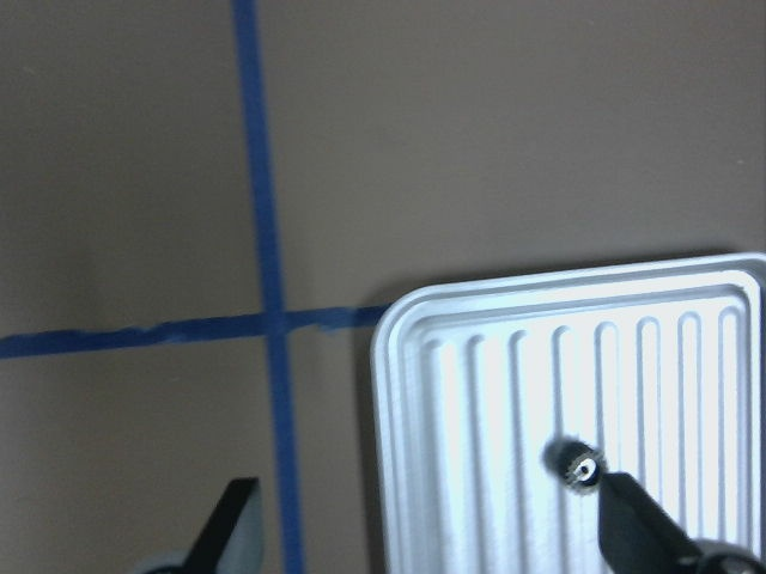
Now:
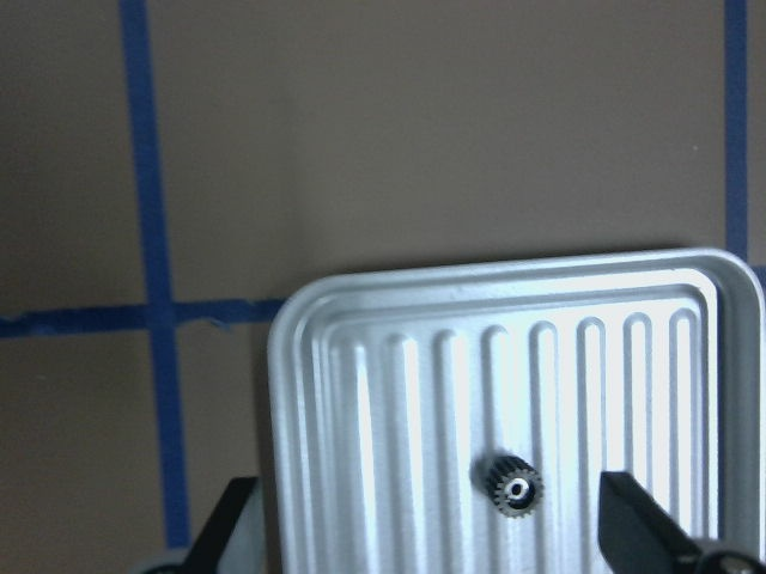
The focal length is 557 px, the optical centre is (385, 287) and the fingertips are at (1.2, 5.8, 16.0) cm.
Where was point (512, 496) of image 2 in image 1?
[580, 477]
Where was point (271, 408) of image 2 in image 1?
[374, 403]
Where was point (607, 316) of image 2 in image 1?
[662, 315]
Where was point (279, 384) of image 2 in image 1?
[379, 381]
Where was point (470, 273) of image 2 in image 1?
[542, 280]
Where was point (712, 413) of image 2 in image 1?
[755, 399]
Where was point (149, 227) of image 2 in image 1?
[264, 246]
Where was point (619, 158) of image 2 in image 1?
[672, 174]
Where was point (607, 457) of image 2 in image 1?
[662, 440]
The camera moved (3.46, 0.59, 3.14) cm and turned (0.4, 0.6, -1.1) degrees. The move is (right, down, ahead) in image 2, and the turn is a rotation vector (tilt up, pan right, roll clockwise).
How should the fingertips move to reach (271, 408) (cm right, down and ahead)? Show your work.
Same point in image 1: (374, 403)
Lens distortion: small
Without the rotation = (374, 403) rotated by (-0.4, -0.6, 1.1) degrees = (366, 407)
Shift in x = 366 − 271 = 95 px
Pixels from centre = 366 − 385 = -19 px
Depth = (focal length × move right − pixels from centre × move ahead) ÷ shift = (557 × 3.46 − (-19) × 3.14) ÷ 95 = (1927.22 − (-59.66)) ÷ 95 = 1986.88 ÷ 95 = 20.9 cm
Right of the camera = (x − centre x) × depth ÷ focal length = (271 − 385) × 20.9 ÷ 557 = -4.3 cm
Down from the camera = (y − centre y) × depth ÷ focal length = (408 − 287) × 20.9 ÷ 557 = 4.5 cm
Offset = (right, down, depth) − fingertips = (-4.3, 4.5, 20.9) − (1.2, 5.8, 16.0) = (-5.5, -1.3, 4.9) cm
Is that point where the fingertips would close? no
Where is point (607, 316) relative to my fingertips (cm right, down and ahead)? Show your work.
Same point in image 1: (662, 315)
Lens distortion: small
Without the rotation = (662, 315) rotated by (-0.4, -0.6, 1.1) degrees = (654, 324)
Shift in x = 654 − 607 = 47 px
Pixels from centre = 654 − 385 = 269 px
Depth = (focal length × move right − pixels from centre × move ahead) ÷ shift = (557 × 3.46 − 269 × 3.14) ÷ 47 = (1927.22 − 844.66) ÷ 47 = 1082.56 ÷ 47 = 23.0 cm
Right of the camera = (x − centre x) × depth ÷ focal length = (607 − 385) × 23.0 ÷ 557 = 9.2 cm
Down from the camera = (y − centre y) × depth ÷ focal length = (316 − 287) × 23.0 ÷ 557 = 1.2 cm
Offset = (right, down, depth) − fingertips = (9.2, 1.2, 23.0) − (1.2, 5.8, 16.0) = (8.0, -4.6, 7.0) cm
Is that point where the fingertips would close? no
